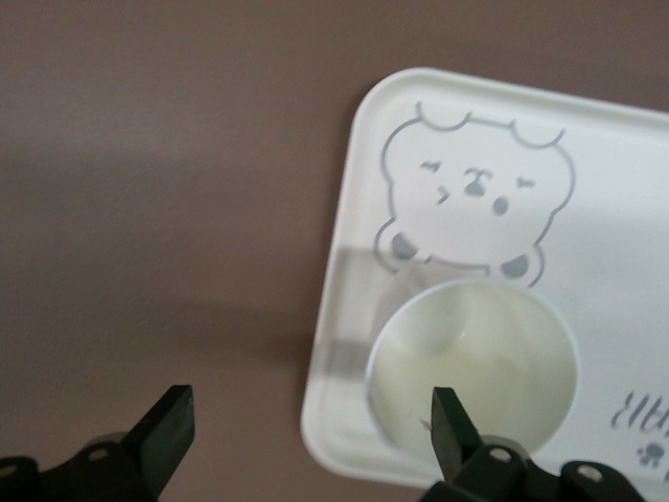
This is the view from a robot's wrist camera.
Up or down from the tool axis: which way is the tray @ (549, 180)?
up
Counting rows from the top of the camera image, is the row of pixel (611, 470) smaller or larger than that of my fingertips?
larger
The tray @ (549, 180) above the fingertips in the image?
yes
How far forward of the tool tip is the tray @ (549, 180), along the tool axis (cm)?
5.9 centimeters
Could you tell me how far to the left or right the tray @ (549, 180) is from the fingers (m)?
0.123 meters right
